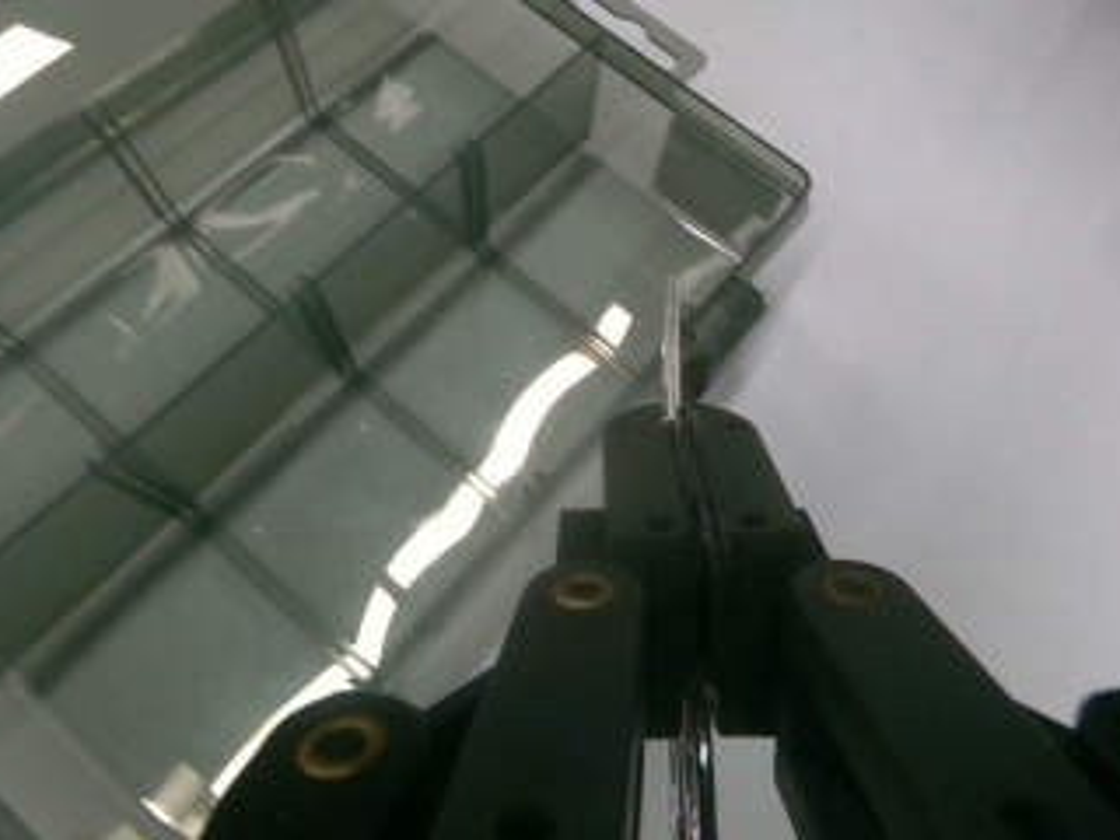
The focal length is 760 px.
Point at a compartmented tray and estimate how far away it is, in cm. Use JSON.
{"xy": [260, 330], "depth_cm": 15.0}
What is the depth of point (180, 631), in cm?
16.6
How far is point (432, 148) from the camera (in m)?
0.215
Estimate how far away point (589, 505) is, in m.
0.187
